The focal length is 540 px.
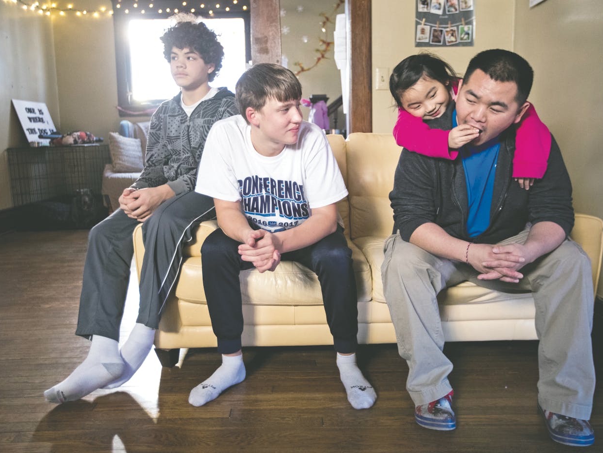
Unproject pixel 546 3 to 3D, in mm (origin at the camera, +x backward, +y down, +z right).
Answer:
(-2407, -982, 1078)

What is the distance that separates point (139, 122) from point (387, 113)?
387 cm

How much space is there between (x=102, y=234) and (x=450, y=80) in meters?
1.22

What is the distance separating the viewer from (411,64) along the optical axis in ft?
5.43

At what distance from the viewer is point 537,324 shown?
1.53 m

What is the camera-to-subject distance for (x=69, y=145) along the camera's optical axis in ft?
17.9

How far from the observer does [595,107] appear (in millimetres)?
1967

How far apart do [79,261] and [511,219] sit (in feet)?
9.91

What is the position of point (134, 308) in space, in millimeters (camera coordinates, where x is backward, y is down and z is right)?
(-2643, 403, -825)

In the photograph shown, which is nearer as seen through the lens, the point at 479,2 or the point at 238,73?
the point at 479,2

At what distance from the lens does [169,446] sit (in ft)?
4.57

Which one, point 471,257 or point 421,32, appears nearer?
point 471,257

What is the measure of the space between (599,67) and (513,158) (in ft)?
2.10

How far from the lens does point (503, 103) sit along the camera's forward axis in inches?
57.5

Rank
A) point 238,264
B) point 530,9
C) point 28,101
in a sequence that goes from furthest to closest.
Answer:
point 28,101
point 530,9
point 238,264

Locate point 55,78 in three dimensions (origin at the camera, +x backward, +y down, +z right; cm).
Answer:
(-610, -169, -281)

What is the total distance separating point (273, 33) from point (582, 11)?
170 cm

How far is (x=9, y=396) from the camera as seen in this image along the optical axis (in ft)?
5.56

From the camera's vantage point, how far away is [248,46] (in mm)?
6298

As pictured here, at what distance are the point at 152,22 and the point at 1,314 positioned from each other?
15.1ft

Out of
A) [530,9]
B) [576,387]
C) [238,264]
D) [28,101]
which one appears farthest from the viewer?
[28,101]

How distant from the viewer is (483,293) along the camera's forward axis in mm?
1741

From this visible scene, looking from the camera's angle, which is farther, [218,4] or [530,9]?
[218,4]
